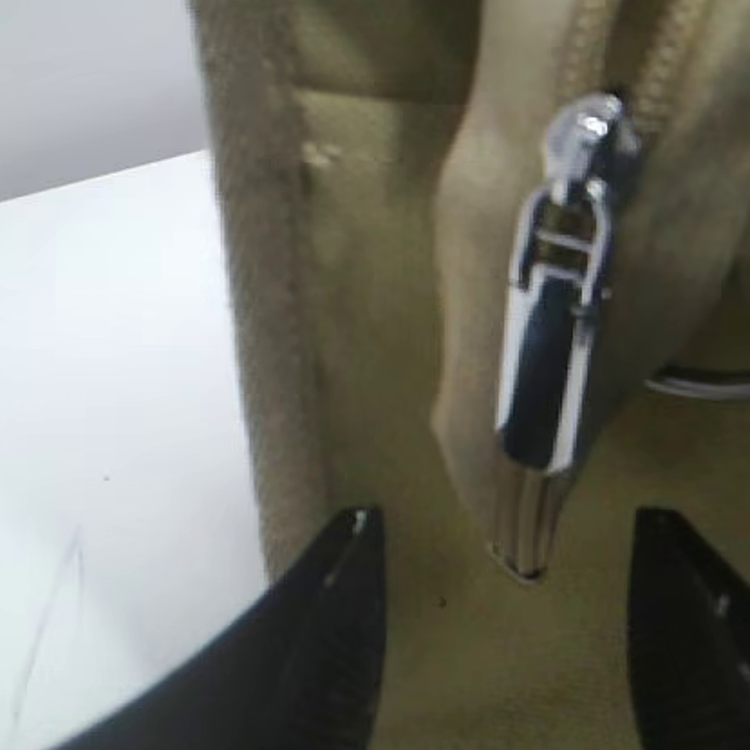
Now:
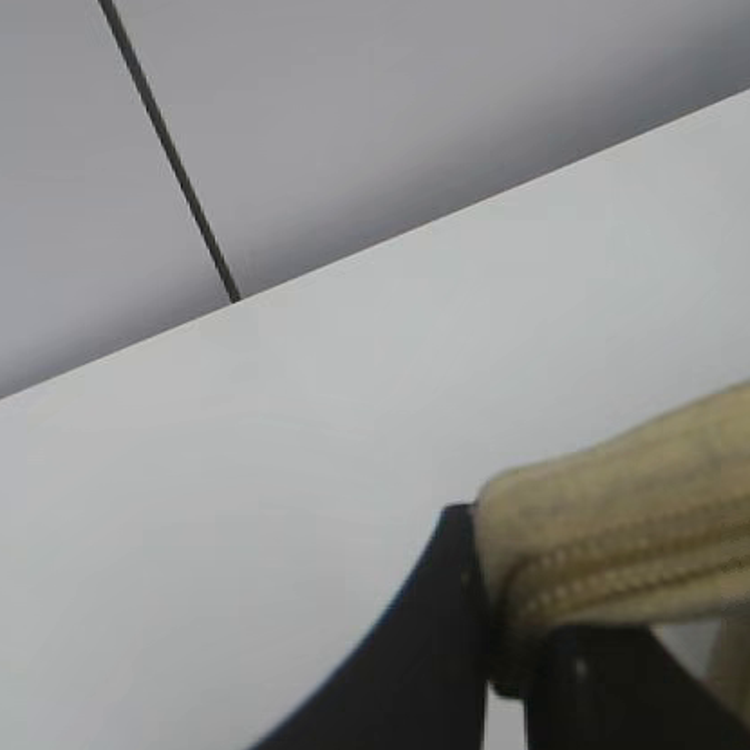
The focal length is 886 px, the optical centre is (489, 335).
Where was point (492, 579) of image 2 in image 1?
on the gripper
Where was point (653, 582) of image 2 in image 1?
moved
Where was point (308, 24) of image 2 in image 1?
out of view
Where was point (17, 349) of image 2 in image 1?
out of view
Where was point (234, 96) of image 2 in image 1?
out of view
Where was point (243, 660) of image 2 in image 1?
out of view
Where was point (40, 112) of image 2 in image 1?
out of view
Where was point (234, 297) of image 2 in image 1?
out of view
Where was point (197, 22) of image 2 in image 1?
out of view
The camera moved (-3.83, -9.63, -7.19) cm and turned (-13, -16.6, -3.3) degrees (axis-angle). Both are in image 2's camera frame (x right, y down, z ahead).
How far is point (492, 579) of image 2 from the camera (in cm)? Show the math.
Match in image 1: it moves with the camera, so can't triangulate
Depth ≈ 9.6 cm
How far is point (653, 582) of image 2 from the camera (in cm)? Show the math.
Match in image 1: it moved, so can't triangulate
Depth ≈ 8.9 cm
